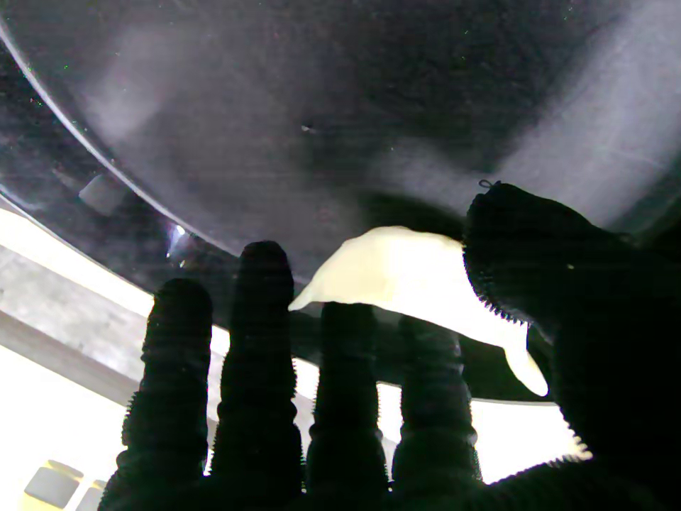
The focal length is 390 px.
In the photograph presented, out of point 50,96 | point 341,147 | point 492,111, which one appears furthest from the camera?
point 50,96

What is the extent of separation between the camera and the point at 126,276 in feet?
0.553

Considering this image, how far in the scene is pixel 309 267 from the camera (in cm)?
16.9

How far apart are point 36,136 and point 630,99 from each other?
17.4cm

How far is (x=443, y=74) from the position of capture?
0.083m

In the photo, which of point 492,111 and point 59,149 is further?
point 59,149

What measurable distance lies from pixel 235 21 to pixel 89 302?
35.8cm

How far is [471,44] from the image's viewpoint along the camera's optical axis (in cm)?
7.6

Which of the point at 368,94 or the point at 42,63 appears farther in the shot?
the point at 42,63

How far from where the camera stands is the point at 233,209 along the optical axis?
15.4 cm

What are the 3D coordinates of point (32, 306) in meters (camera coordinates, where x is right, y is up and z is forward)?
(-0.269, -0.044, 0.339)

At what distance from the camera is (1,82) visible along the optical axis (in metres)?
0.124

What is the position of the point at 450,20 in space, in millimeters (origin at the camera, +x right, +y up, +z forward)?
(21, 45, 74)

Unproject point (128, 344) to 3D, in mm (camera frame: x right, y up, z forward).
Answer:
(-199, -84, 367)

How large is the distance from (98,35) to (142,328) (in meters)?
0.327

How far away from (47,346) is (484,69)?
0.397m

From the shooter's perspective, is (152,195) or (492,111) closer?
(492,111)

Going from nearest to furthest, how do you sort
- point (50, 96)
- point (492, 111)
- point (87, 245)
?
point (492, 111) → point (50, 96) → point (87, 245)

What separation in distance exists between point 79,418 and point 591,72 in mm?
407

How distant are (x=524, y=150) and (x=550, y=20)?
0.029 metres

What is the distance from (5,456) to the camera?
11.60 inches

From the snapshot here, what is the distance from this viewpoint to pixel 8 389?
0.309 m

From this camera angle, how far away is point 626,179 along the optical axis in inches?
3.42
